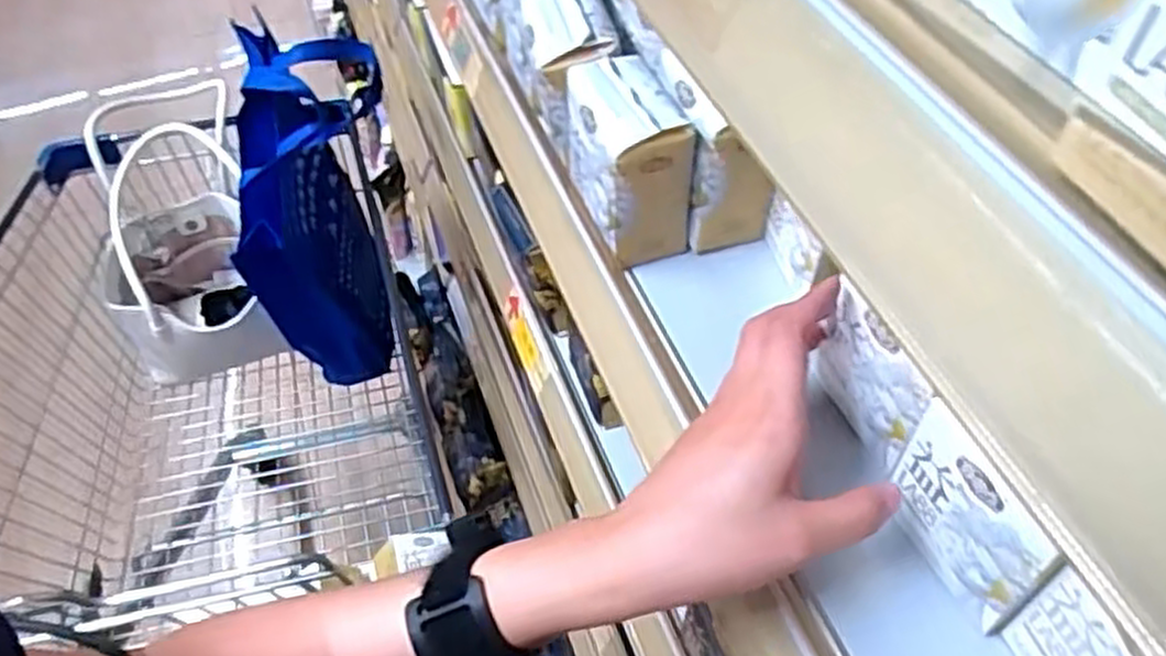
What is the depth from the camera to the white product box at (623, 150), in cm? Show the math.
Opposite edges: (627, 61), (635, 266)
Real size across the view ≈ 11.5 cm
Size in pixels = sqrt((635 - 627)^2 + (266 - 61)^2) = 205 px
Focal length ≈ 850 px
Distance from the camera = focal length * real size / size in pixels = 850 * 11.5 / 205 = 47.7 cm
